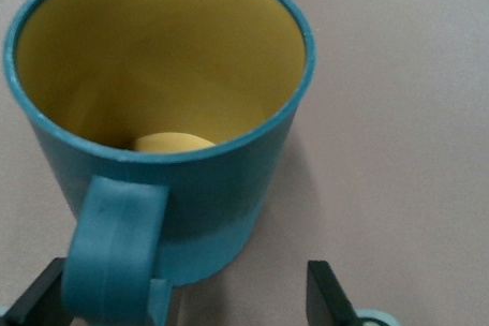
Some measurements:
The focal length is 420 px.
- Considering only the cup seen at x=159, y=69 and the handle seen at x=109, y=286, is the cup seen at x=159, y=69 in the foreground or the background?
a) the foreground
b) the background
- b
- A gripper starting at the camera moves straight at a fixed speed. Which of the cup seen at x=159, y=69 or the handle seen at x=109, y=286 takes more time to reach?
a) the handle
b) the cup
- b
